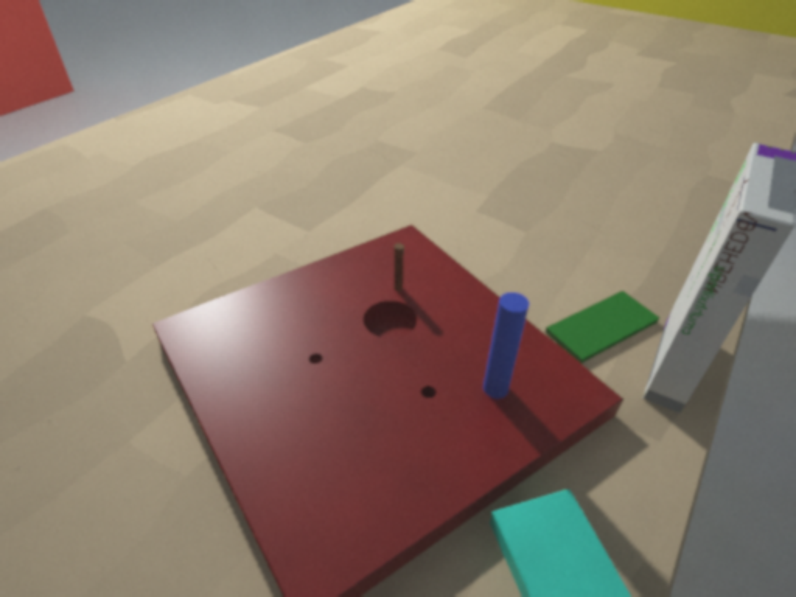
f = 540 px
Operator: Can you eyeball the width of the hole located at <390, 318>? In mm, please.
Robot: 33 mm.
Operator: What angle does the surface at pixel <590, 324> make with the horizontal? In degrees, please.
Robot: 0 deg.
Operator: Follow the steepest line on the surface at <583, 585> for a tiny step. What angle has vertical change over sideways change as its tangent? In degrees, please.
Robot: 0 deg.
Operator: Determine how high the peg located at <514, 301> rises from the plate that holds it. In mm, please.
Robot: 63 mm.
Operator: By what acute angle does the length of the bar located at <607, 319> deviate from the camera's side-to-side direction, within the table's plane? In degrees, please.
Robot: 31 deg.
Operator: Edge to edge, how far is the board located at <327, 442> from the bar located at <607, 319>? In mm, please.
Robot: 12 mm.
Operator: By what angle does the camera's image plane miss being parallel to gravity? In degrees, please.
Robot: 42 deg.
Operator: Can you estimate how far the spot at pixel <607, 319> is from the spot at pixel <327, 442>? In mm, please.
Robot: 197 mm.
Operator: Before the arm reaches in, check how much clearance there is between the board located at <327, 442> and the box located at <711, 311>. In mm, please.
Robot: 22 mm.
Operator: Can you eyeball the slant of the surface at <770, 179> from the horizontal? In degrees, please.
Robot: 0 deg.
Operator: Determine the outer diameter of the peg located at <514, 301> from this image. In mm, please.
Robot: 14 mm.
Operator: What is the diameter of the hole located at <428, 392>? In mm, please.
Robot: 8 mm.
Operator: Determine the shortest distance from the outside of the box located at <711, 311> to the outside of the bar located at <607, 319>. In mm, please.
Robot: 5 mm.
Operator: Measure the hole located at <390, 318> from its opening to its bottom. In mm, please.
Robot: 12 mm.
